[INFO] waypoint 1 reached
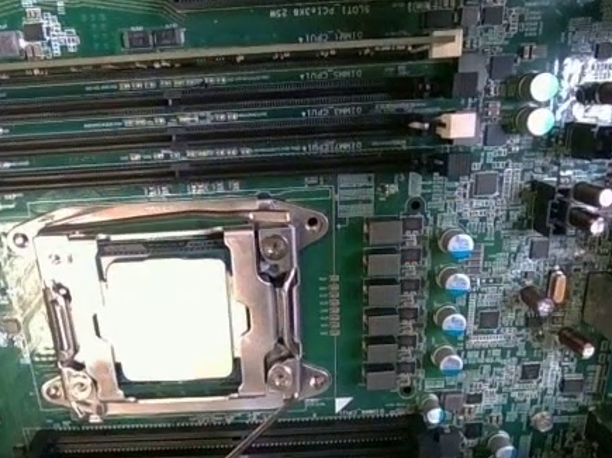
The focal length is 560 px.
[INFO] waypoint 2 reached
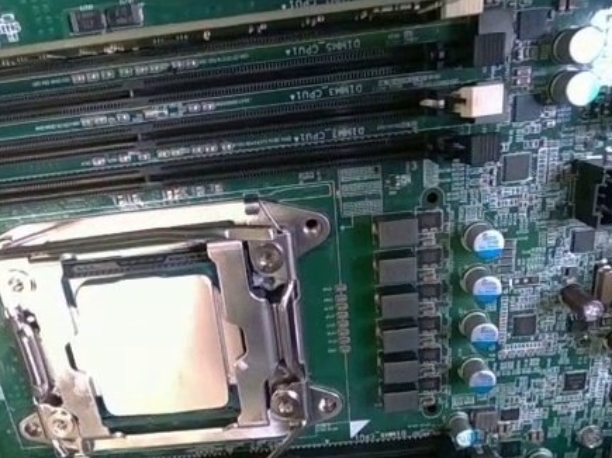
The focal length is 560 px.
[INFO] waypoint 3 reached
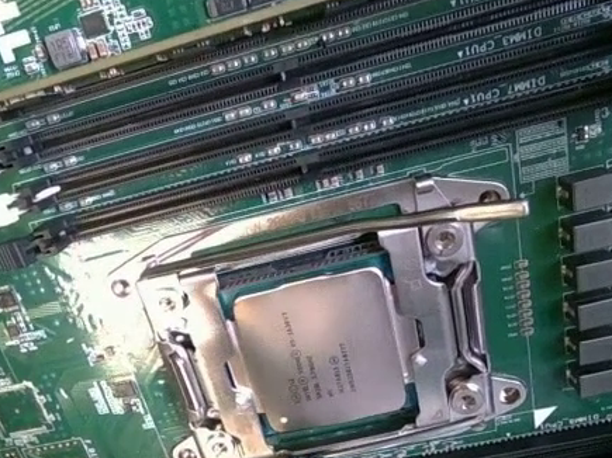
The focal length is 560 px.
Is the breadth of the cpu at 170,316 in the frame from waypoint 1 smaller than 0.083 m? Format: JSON {"result": true}
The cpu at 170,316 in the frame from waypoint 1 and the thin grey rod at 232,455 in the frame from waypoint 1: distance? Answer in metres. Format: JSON {"result_m": 0.059}
